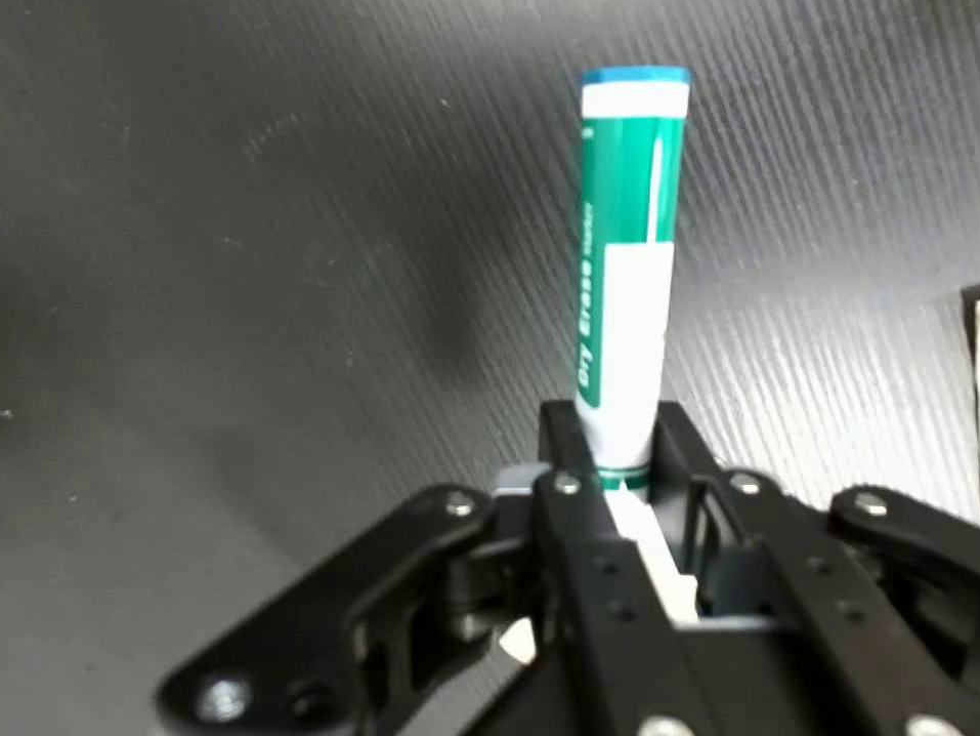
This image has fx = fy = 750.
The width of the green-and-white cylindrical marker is 1.7 cm.
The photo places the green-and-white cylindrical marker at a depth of 12.9 cm.
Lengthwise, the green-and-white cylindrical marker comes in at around 8.3 cm.
